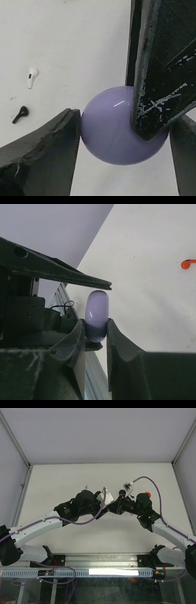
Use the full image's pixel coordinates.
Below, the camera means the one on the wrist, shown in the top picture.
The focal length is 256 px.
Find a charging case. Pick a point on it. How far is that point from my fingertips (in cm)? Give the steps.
Where the fingertips would meet: at (123, 114), depth ≈ 14.9 cm
Charging case: at (113, 136), depth ≈ 13.2 cm
Forward = object depth - fingertip depth = 13.2 - 14.9 = -1.7 cm
Right of the fingertips ≈ -0.5 cm
Down from the fingertips ≈ 0.9 cm
Total distance = sqrt(forward^2 + right^2 + down^2) = sqrt((-1.7)^2 + (-0.5)^2 + 0.9^2) = 2.0 cm
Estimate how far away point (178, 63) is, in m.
0.11
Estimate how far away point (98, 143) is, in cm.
13.4
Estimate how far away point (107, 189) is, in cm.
33.8
